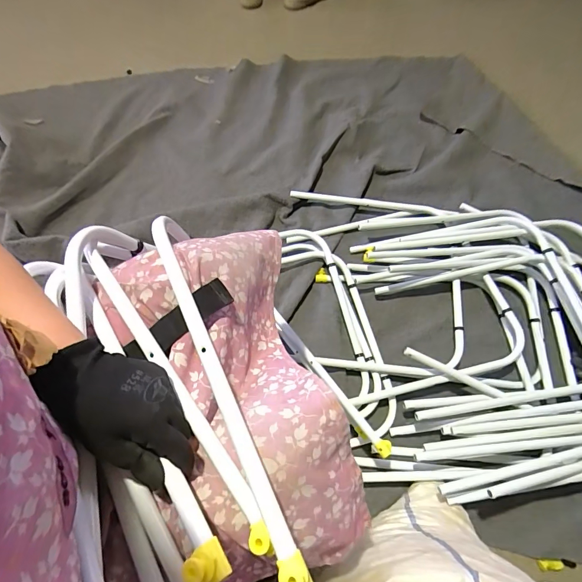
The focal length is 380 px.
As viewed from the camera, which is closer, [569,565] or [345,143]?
[569,565]

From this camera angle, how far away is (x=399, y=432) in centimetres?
77.1

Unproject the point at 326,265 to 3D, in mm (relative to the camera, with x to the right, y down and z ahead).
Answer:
(86, -62, 943)

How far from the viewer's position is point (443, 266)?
0.895 m

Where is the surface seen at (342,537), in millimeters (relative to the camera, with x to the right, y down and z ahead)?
(52, 252, 384)

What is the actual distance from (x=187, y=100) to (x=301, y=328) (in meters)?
0.862

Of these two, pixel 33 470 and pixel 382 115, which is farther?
pixel 382 115

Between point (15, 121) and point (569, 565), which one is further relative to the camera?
point (15, 121)

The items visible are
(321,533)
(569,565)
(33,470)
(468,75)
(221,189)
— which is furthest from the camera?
(468,75)

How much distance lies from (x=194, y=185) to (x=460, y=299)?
2.566 ft

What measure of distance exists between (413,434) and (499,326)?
1.123 ft

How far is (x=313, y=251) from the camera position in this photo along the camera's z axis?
926 mm

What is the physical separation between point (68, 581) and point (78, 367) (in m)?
0.145

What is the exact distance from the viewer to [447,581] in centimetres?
42.2

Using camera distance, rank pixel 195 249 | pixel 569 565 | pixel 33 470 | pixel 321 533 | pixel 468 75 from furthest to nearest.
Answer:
pixel 468 75 > pixel 569 565 > pixel 195 249 > pixel 321 533 > pixel 33 470

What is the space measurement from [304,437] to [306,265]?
0.635 meters

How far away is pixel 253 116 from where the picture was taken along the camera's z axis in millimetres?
1192

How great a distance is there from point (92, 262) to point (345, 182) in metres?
0.790

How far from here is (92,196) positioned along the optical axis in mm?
1020

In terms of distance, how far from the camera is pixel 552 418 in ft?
2.366

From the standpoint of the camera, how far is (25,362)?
243 mm

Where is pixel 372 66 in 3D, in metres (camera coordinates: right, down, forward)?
(0.266, -0.738, 1.269)

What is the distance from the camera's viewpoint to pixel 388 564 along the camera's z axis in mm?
459
